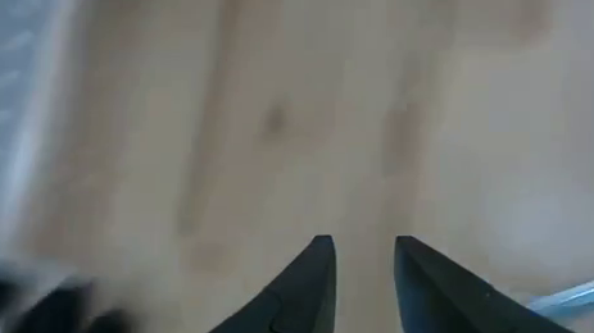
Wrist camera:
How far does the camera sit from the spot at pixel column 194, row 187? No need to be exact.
23 cm

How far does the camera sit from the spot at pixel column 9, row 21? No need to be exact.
27 cm

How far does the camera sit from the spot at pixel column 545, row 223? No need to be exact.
16 cm

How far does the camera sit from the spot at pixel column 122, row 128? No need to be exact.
26 cm

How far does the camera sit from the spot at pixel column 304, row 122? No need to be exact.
21 cm

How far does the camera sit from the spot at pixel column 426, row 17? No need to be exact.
20 cm

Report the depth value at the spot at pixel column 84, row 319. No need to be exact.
23 cm

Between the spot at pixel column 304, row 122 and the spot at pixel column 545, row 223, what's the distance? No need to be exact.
12 cm

